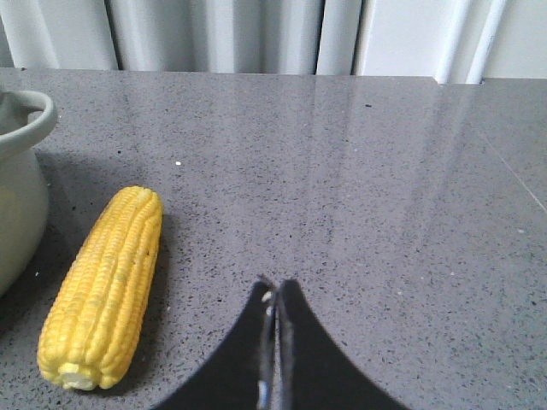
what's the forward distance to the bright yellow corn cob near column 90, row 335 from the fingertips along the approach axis The bright yellow corn cob near column 90, row 335 is 0.082 metres ahead.
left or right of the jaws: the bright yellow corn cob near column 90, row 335 From what I can see, left.
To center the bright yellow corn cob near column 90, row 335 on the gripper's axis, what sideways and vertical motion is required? To line the gripper up with the bright yellow corn cob near column 90, row 335 in its own frame, it should move 0.096 metres to the left and 0.073 metres down.
